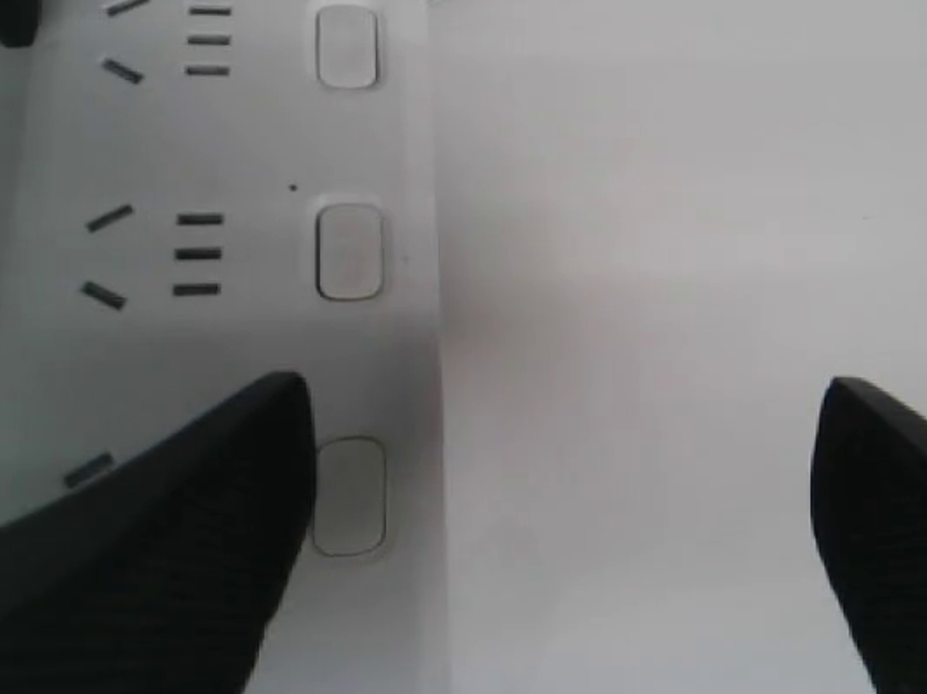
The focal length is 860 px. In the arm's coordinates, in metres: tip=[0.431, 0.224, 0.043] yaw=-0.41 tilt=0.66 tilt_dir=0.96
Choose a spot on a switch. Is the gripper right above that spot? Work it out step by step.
Switch: pixel (350, 228)
Spot straight below the gripper: (513, 486)
Offset right in the image ≈ -0.034 m
Offset up in the image ≈ 0.044 m
Image right, in the arm's axes = (cos(yaw), sin(yaw)) = (cos(-0.41), sin(-0.41)) = (0.917, -0.399)
Image up, in the arm's axes = (-sin(yaw), cos(yaw)) = (0.399, 0.917)
Move = offset right * image right + offset up * image up = -0.034 * (0.917, -0.399) + 0.044 * (0.399, 0.917) = (-0.014, 0.054) m
Goal = tip + move = (0.431, 0.224) + (-0.014, 0.054) = (0.417, 0.278) m
Distance to move = sqrt((-0.014)^2 + 0.054^2) = 0.056 m
Lined up (within 0.02 m)? 0.056 >= 0.02, so no
